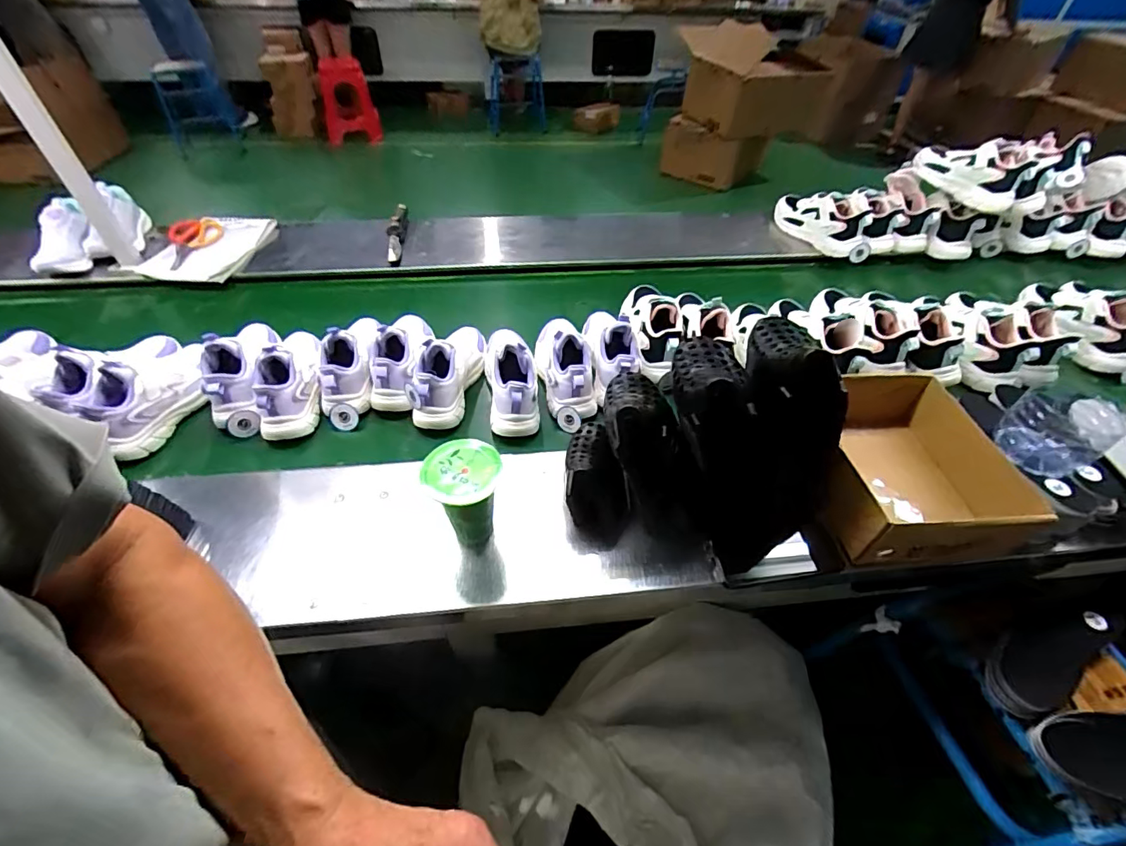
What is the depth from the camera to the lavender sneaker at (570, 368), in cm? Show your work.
Opposite edges: (549, 321), (579, 427)
True span across the line of sight ~ 19.6 cm
Span in the image = sqrt((579 - 549)**2 + (427 - 321)**2) = 110 px
Focal length ~ 490 px
Distance from the camera = focal length * true span / span in the image = 490 * 19.6 / 110 = 87.3 cm
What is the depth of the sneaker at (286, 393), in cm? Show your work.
Opposite edges: (292, 333), (292, 439)
True span across the line of sight ~ 18.2 cm
Span in the image = 439 - 333 = 106 px
Distance from the camera = focal length * true span / span in the image = 490 * 18.2 / 106 = 84.1 cm
